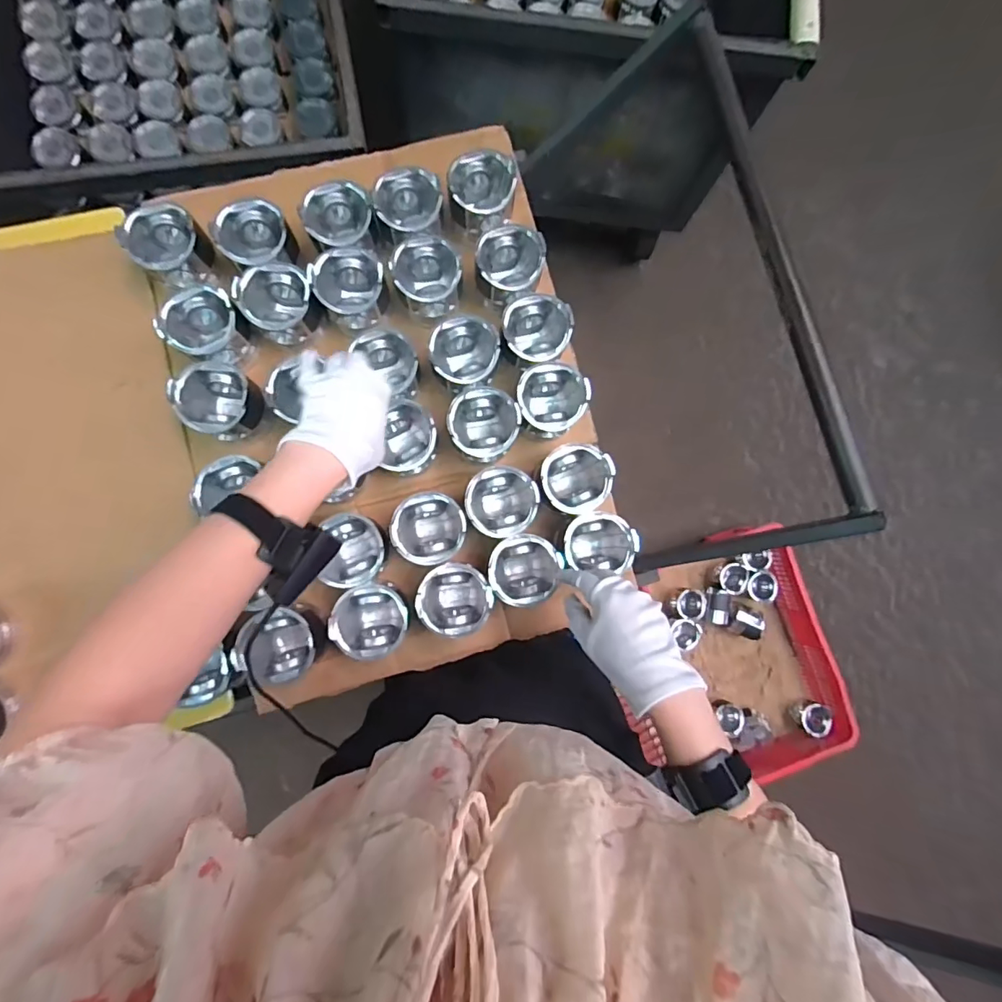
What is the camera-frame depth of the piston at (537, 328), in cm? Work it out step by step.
Opposite edges: (501, 329), (573, 328)
True size across the line of sight ≈ 8.8 cm
Size in the image = √((573 − 501)² + (329 − 328)²) = 72 px
Focal length ≈ 510 px
Depth = focal length × true size / size in the image = 510 × 8.8 / 72 = 62.3 cm
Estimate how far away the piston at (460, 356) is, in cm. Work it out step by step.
Opposite edges: (463, 314), (463, 387)
True size across the line of sight ≈ 8.9 cm
Size in the image = 387 − 314 = 73 px
Depth = focal length × true size / size in the image = 510 × 8.9 / 73 = 62.2 cm
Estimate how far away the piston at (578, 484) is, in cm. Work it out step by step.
Opposite edges: (539, 475), (615, 475)
True size across the line of sight ≈ 9.3 cm
Size in the image = 615 − 539 = 76 px
Depth = focal length × true size / size in the image = 510 × 9.3 / 76 = 62.4 cm
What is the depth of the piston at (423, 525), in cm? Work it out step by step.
Opposite edges: (388, 529), (467, 529)
True size across the line of sight ≈ 9.3 cm
Size in the image = 467 − 388 = 79 px
Depth = focal length × true size / size in the image = 510 × 9.3 / 79 = 60.0 cm
